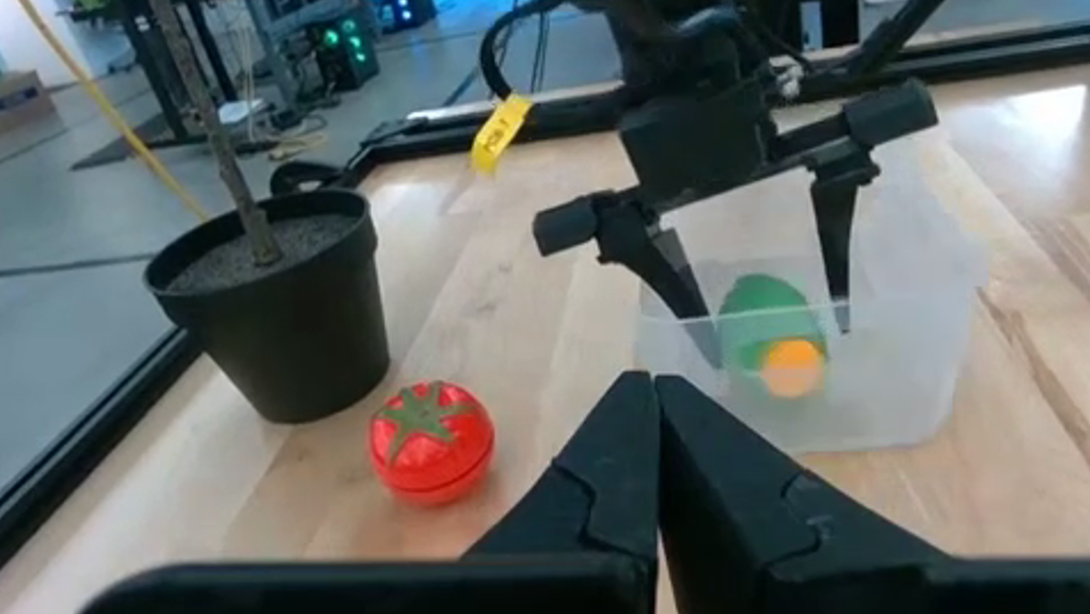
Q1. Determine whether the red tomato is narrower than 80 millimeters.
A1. yes

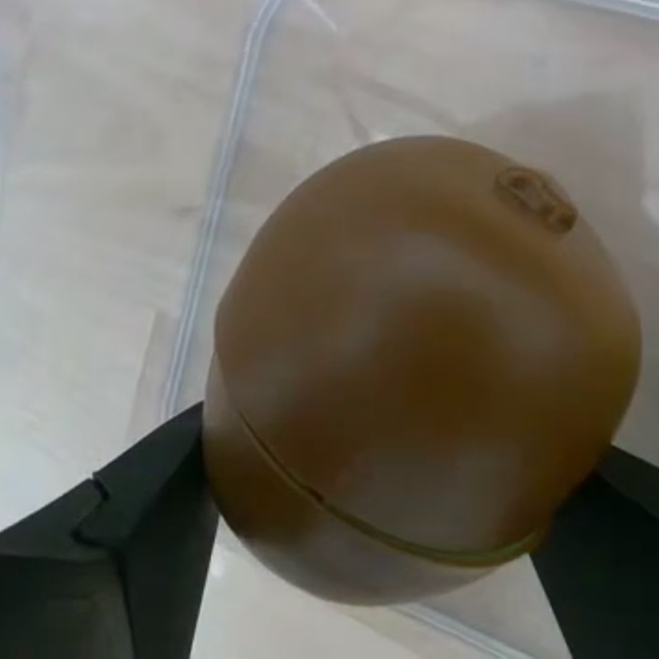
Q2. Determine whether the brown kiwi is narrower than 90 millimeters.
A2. yes

